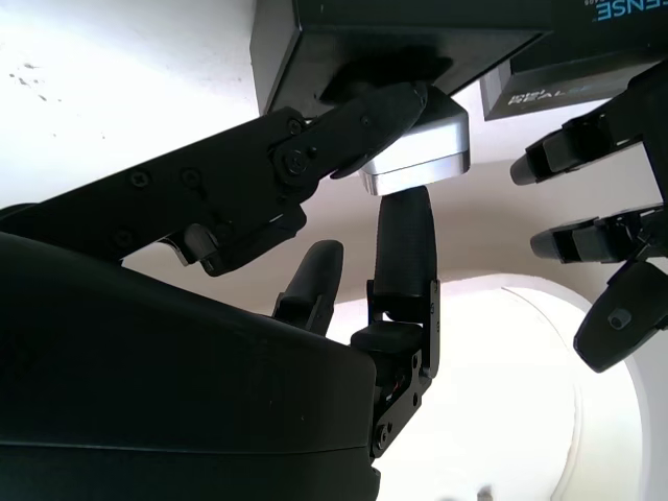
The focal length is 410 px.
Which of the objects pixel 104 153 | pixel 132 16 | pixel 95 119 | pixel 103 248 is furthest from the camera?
pixel 104 153

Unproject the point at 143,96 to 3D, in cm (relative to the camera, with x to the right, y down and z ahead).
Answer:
(-11.1, -8.6, 22.6)

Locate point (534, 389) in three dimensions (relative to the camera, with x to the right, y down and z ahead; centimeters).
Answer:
(60.4, 43.5, 128.1)

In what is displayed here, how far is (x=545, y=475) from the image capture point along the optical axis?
1.389 meters

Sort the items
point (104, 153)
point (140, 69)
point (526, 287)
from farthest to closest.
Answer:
point (526, 287) > point (104, 153) > point (140, 69)

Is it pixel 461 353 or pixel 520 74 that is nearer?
pixel 520 74

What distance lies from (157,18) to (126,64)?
4.1 centimetres

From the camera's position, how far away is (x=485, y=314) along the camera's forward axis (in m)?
1.210

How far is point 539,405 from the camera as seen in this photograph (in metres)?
1.299

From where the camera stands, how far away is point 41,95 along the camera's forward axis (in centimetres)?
20.5

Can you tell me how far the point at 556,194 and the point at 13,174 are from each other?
1195mm

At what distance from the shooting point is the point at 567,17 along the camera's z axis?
0.555 ft

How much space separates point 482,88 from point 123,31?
0.194 meters

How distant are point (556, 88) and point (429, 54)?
103 millimetres

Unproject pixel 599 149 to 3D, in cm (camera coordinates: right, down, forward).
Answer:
(14.5, -5.7, 22.9)

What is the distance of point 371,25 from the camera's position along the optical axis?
0.377ft

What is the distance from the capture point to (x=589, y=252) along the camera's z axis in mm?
241

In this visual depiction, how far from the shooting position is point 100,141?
11.02 inches

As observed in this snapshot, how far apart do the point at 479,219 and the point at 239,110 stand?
1.006 metres

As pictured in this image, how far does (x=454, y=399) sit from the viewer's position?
4.057 ft

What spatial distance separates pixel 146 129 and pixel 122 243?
23.3 cm

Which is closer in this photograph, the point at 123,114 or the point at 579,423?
the point at 123,114

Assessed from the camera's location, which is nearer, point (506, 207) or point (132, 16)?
point (132, 16)
